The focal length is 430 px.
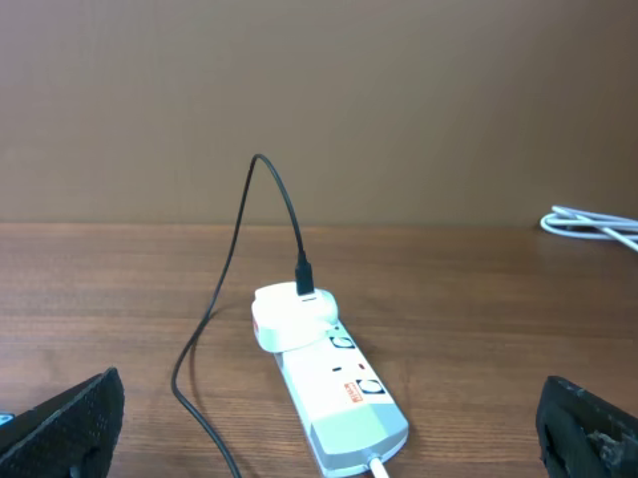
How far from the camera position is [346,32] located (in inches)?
20.97

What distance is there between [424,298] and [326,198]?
231mm

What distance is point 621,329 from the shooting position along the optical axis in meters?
0.412

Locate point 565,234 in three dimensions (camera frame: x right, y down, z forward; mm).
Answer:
(356, -7, 609)

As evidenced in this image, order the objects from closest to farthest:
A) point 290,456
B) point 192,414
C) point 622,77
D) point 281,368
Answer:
point 290,456
point 192,414
point 281,368
point 622,77

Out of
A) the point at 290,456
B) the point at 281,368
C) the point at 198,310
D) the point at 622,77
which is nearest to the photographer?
the point at 290,456

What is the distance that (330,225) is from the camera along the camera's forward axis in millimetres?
649

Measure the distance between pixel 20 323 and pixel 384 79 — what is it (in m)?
0.494

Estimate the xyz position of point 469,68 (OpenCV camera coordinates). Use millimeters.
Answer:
(194, -219, 545)

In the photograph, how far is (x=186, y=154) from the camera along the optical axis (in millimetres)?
610

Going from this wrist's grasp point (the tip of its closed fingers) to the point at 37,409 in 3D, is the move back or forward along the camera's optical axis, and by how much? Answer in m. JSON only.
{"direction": "back", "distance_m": 0.021}

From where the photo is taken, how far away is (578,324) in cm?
42.1

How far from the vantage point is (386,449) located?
0.903ft

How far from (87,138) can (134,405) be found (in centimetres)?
42.2

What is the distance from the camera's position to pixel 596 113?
56.3 cm

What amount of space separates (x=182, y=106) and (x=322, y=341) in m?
0.391

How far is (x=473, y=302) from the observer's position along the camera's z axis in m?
0.460

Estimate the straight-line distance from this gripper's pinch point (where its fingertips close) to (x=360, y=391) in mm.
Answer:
232

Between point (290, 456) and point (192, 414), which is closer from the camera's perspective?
point (290, 456)

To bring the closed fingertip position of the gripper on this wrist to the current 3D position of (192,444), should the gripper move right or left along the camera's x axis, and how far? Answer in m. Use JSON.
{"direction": "left", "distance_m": 0.091}

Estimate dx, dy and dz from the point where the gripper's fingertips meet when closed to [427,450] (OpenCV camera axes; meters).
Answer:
(0.072, 0.111, 0.199)

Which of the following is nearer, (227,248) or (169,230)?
(227,248)

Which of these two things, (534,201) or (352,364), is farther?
(534,201)

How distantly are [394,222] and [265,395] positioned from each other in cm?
37.1

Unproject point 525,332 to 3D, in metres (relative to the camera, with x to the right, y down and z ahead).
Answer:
(0.199, 0.090, 0.409)

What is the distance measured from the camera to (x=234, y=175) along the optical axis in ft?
2.040

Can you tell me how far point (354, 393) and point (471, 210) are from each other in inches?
16.13
